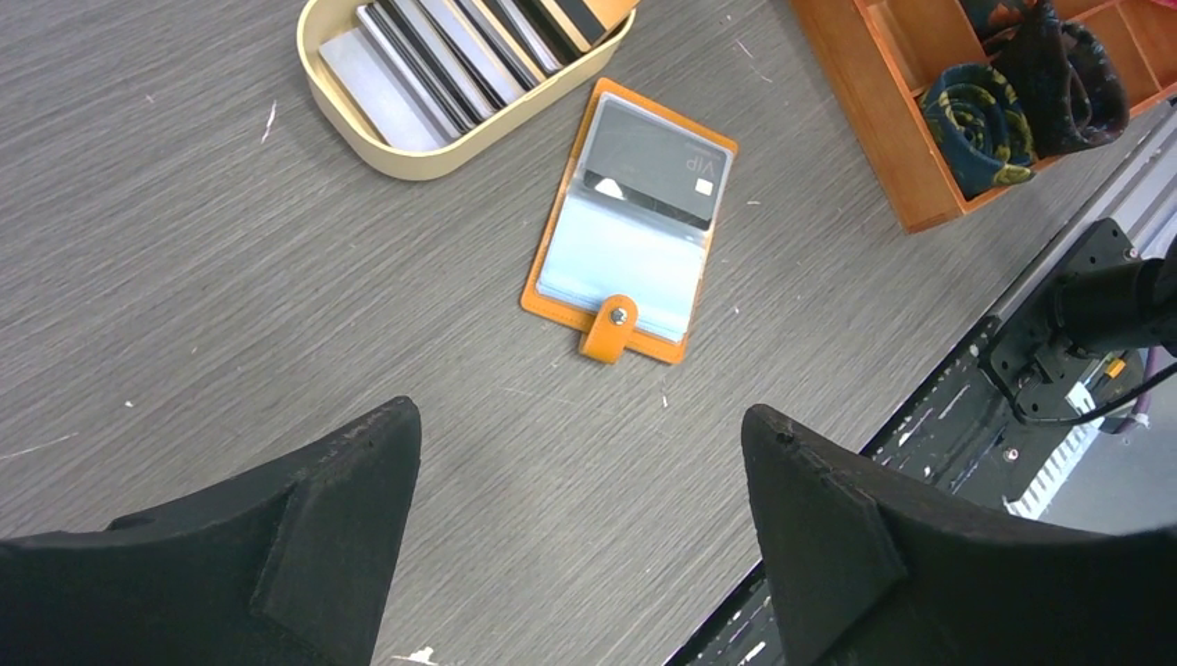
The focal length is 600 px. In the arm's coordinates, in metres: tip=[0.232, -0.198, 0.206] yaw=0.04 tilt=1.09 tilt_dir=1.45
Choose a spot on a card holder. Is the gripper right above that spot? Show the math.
Card holder: at (611, 326)
Going straight down, the gripper lands at: (481, 435)
Error right in the picture ~ 0.067 m
Error up in the picture ~ 0.060 m
Picture right, in the arm's axes = (cos(yaw), sin(yaw)) = (cos(0.04), sin(0.04)) = (0.999, 0.040)
Picture up, in the arm's axes = (-sin(yaw), cos(yaw)) = (-0.040, 0.999)
Move = error right * picture right + error up * picture up = 0.067 * (0.999, 0.040) + 0.060 * (-0.040, 0.999) = (0.065, 0.063) m
Goal = tip + move = (0.232, -0.198) + (0.065, 0.063) = (0.297, -0.135) m
Length of the move = sqrt(0.065**2 + 0.063**2) = 0.091 m
Lined up (within 0.02 m)? 0.091 >= 0.02, so no
